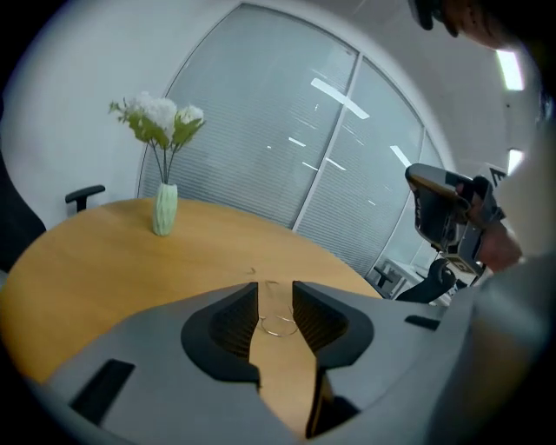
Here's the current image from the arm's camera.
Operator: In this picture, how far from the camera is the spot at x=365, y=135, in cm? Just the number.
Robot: 76.9
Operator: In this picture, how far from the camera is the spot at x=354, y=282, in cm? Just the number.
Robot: 43.3
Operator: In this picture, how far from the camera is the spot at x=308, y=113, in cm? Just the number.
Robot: 67.6
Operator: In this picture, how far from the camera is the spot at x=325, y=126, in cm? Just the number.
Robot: 71.8
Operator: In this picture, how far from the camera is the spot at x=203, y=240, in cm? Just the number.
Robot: 32.0
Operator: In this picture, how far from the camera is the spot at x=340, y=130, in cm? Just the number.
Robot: 73.6
